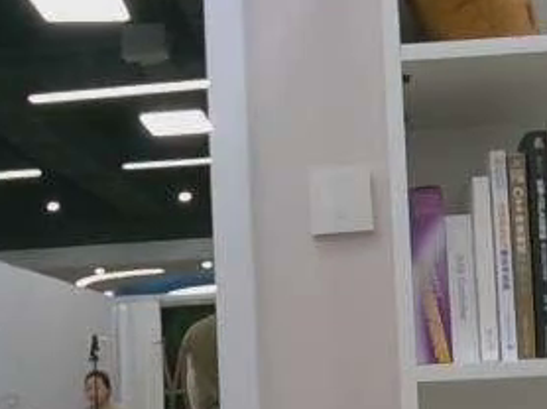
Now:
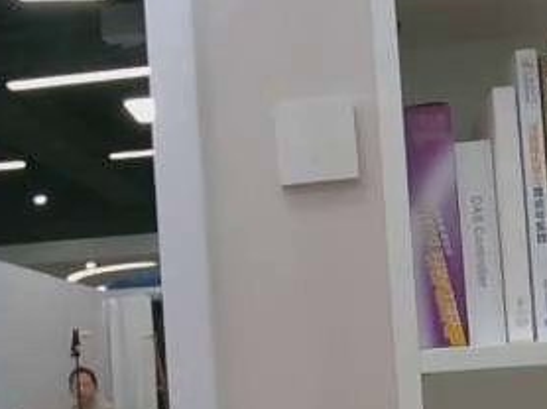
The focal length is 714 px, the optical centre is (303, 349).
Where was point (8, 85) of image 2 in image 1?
[30, 98]
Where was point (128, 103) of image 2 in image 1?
[144, 117]
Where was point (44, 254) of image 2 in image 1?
[54, 259]
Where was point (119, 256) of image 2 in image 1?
[126, 263]
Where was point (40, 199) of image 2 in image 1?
[52, 206]
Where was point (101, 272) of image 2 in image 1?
[109, 278]
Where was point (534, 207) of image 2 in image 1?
[501, 264]
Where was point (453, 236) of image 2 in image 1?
[442, 283]
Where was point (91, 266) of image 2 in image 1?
[100, 272]
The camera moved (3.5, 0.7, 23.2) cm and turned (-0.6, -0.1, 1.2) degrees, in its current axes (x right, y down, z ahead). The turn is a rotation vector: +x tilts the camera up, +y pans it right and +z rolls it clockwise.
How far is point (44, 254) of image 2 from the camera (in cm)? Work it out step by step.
Same point in image 1: (54, 259)
Lens distortion: small
With the camera's turn undone = (54, 259) rotated by (0.6, 0.1, -1.2) degrees = (53, 257)
Shift in x = 53 − 44 = 9 px, too small to triangulate
Depth by eye ≈ 572.6 cm
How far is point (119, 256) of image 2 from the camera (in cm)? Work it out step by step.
Same point in image 1: (126, 263)
Lens distortion: small
With the camera's turn undone = (126, 263) rotated by (0.6, 0.1, -1.2) degrees = (125, 259)
Shift in x = 125 − 119 = 6 px, too small to triangulate
Depth by eye ≈ 561.2 cm
